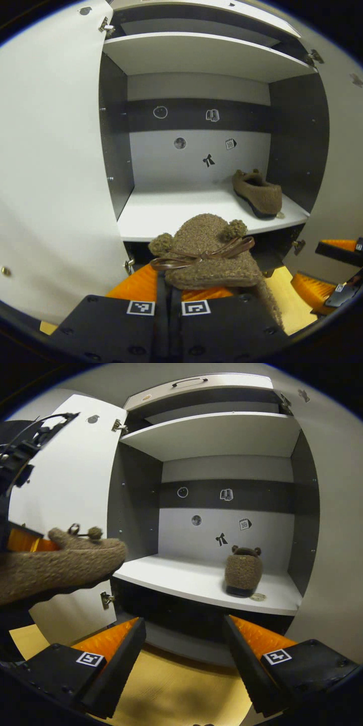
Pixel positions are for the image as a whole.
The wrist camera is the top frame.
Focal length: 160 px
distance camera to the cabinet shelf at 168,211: 38.8 centimetres
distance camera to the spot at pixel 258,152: 53.8 centimetres
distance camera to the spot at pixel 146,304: 6.2 centimetres
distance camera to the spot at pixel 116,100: 32.7 centimetres
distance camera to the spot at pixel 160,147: 51.0 centimetres
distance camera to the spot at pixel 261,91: 44.2 centimetres
